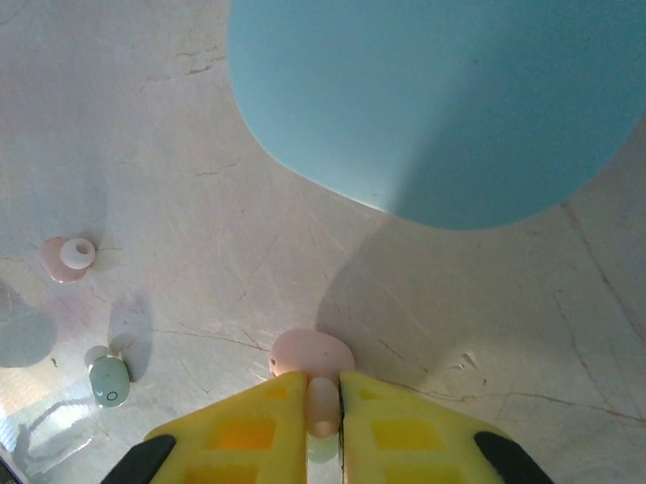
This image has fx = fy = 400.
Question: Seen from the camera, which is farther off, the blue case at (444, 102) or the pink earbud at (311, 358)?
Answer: pink earbud

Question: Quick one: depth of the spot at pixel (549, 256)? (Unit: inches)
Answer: 2.7

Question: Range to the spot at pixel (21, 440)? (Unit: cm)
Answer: 31.7

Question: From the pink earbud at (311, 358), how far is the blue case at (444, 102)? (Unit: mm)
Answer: 69

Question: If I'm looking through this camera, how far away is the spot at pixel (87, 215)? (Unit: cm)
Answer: 15.9

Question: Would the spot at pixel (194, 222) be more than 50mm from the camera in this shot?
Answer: yes

